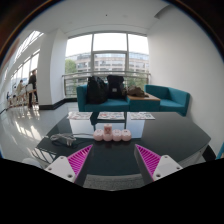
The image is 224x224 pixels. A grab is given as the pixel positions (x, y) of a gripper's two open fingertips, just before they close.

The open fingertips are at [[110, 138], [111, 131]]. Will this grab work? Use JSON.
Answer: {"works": false, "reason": "finger_hits_object"}

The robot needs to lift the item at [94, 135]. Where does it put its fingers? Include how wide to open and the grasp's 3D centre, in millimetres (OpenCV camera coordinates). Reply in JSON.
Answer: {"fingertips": [[102, 128], [113, 129]], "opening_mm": 59, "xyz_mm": [-21, 90, 448]}

